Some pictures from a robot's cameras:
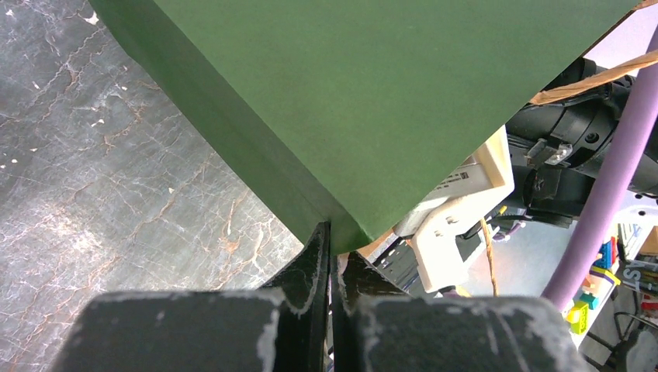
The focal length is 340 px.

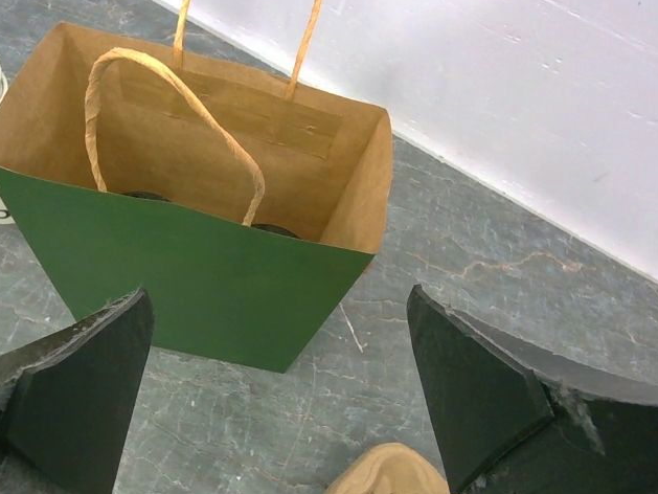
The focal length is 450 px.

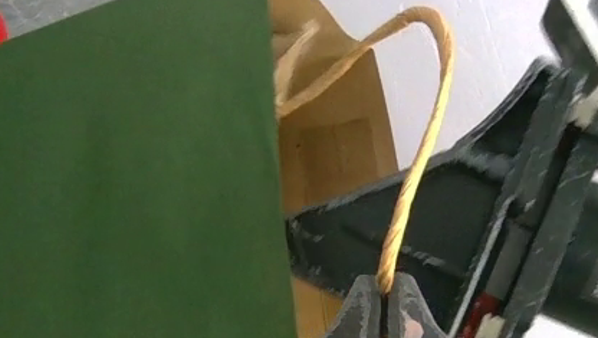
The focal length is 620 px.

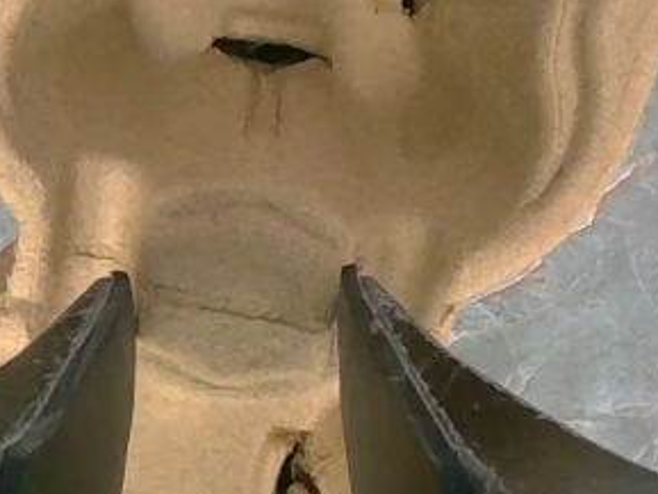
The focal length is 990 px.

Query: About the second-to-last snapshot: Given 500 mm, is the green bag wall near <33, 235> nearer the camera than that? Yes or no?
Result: yes
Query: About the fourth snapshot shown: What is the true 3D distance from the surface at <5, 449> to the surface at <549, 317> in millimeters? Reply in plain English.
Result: Around 192 mm, point to point.
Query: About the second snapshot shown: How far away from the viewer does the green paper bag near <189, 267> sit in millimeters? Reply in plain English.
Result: I'd estimate 279 mm.
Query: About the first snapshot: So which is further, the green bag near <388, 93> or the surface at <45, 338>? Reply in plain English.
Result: The surface at <45, 338>, it's more distant.
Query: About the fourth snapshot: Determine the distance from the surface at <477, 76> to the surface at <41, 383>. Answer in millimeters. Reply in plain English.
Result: Somewhere around 94 mm.
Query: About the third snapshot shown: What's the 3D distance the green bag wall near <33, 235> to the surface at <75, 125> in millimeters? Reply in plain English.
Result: Around 43 mm.
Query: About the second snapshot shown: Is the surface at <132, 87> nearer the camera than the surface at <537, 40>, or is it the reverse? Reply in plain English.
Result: The surface at <132, 87> is nearer.
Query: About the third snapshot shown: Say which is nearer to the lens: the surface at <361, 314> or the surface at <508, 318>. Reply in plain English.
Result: The surface at <361, 314> is closer to the camera.
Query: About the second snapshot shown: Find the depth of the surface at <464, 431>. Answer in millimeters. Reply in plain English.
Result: It's about 108 mm away.
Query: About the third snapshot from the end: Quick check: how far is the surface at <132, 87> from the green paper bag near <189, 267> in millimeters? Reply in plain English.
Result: Around 130 mm.
